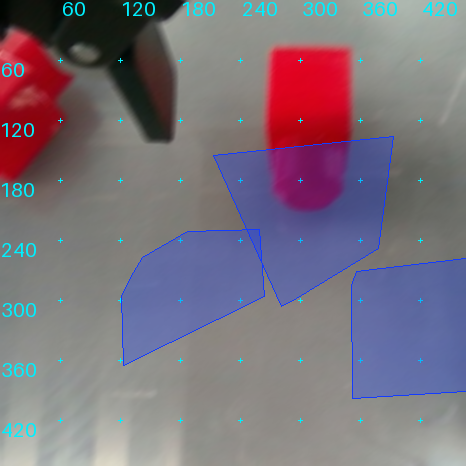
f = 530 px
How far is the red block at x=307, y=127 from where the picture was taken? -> 0.191 m, roughly.
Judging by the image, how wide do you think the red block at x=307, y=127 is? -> About 0.031 m, judging by the image.
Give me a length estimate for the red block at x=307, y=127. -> Somewhere around 0.060 m.
